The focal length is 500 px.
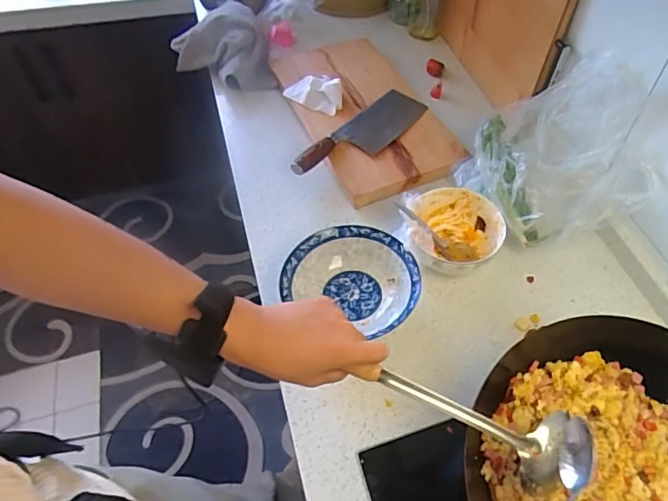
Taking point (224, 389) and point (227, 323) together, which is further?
point (224, 389)

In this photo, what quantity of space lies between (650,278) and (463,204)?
12.82 inches

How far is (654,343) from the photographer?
0.526m

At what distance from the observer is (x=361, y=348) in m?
0.466

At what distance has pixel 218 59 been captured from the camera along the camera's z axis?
1116 millimetres

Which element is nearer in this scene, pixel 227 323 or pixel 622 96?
pixel 227 323

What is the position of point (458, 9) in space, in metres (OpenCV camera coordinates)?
(0.291, -0.559, 1.125)

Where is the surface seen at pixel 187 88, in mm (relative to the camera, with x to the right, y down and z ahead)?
(-421, -478, 1558)

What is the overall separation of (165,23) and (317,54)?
0.509 m

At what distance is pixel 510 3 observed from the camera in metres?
0.972

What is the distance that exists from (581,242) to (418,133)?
0.365m

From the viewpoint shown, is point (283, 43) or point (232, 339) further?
point (283, 43)

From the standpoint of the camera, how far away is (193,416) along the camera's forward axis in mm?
1499

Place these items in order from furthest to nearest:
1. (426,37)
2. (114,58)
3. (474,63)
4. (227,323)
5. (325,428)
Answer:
(114,58) → (426,37) → (474,63) → (325,428) → (227,323)

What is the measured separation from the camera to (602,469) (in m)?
0.530

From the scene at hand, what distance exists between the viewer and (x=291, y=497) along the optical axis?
1.228 meters

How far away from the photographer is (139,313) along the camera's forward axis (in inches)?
17.00

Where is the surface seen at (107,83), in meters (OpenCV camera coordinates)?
(-0.630, -0.476, 1.539)

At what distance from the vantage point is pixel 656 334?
0.524 meters

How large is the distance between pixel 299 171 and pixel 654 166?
0.576 m

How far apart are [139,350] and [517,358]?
1.338 metres

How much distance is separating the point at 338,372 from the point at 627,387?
1.167 ft

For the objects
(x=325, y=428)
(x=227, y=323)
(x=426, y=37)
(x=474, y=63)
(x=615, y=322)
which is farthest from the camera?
(x=426, y=37)
